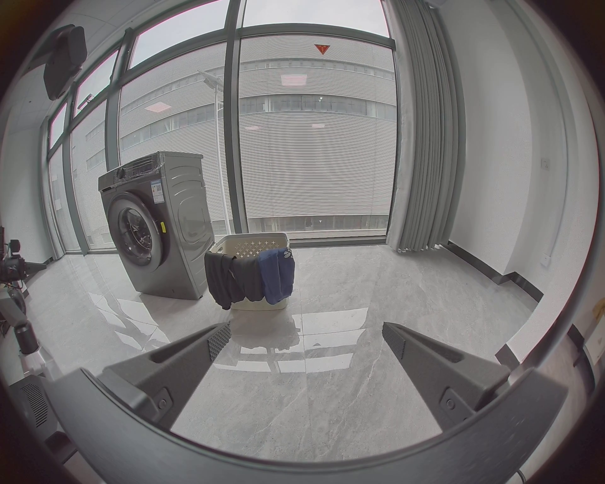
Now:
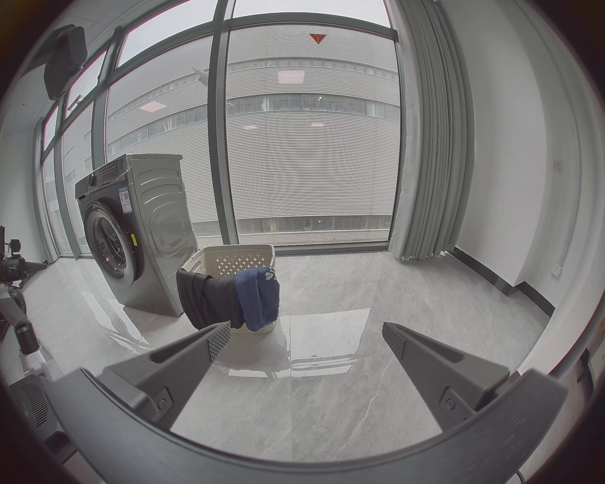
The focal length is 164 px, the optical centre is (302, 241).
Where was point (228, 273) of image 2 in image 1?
[248, 256]
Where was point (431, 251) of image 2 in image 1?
[426, 244]
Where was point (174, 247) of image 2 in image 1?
[193, 239]
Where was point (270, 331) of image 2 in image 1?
[283, 307]
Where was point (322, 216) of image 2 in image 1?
[326, 212]
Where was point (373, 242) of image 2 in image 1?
[372, 236]
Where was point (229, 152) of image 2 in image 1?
[240, 151]
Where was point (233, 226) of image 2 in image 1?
[245, 220]
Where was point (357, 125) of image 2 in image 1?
[357, 130]
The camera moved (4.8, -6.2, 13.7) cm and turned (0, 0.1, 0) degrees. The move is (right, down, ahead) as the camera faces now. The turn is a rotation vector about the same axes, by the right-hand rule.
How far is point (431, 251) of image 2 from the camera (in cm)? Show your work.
Match in image 1: (426, 244)
Lens distortion: too large to triangulate
Depth by eye ≈ 120.9 cm
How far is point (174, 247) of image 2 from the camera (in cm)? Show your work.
Match in image 1: (193, 239)
Lens distortion: too large to triangulate
Depth by eye ≈ 73.9 cm
